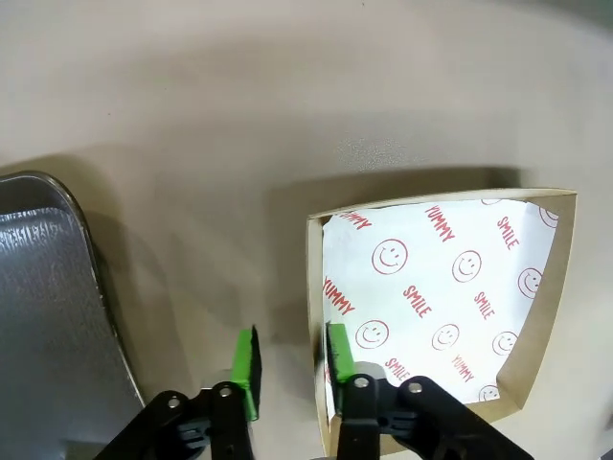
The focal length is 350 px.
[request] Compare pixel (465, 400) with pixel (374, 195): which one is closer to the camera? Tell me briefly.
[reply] Pixel (374, 195) is nearer.
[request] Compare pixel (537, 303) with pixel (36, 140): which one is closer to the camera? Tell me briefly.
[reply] Pixel (36, 140) is nearer.
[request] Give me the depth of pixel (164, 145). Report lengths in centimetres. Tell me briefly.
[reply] Around 13.7 cm.
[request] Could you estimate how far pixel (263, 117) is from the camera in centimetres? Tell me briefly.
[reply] Looks like 13.8 cm.
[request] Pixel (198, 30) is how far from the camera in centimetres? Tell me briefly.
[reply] About 12.4 cm from the camera.
